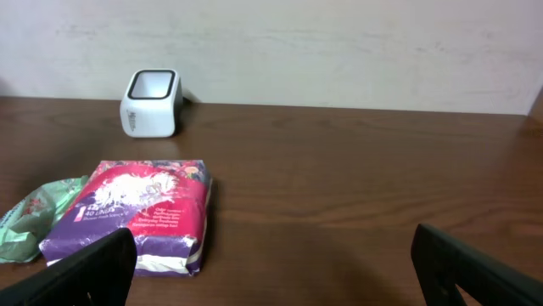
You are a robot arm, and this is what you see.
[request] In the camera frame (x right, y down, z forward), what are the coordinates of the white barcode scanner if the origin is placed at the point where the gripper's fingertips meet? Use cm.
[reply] (-19.3, -11.6, 35.6)
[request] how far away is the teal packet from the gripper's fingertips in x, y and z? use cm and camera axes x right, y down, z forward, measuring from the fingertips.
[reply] (-22.2, 3.0, 15.7)
